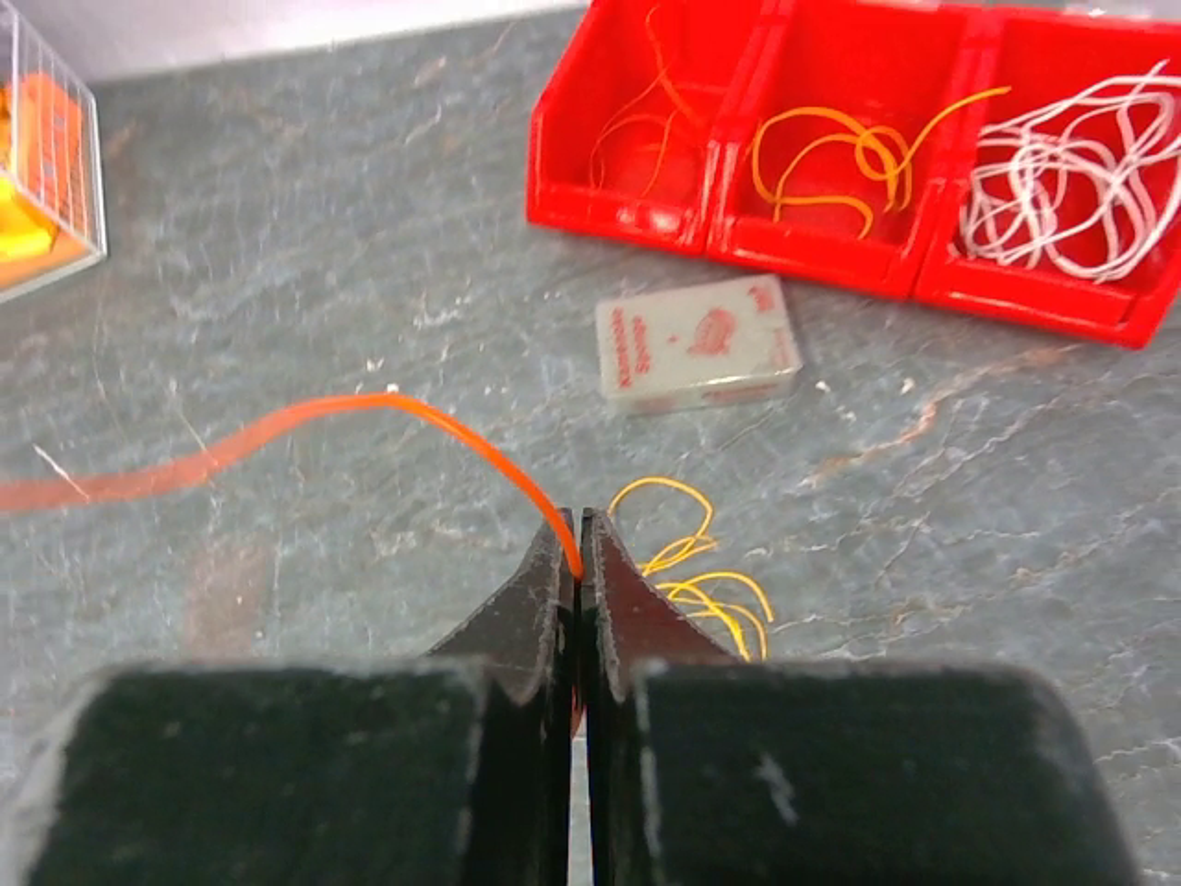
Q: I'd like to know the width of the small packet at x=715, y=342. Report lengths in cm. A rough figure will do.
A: 7 cm
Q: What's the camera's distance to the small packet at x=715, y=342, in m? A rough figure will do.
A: 0.41 m
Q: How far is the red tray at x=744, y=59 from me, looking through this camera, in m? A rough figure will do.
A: 0.43 m
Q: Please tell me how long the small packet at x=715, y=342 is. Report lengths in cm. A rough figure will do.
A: 11 cm
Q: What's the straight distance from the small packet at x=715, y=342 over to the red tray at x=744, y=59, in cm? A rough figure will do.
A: 17 cm
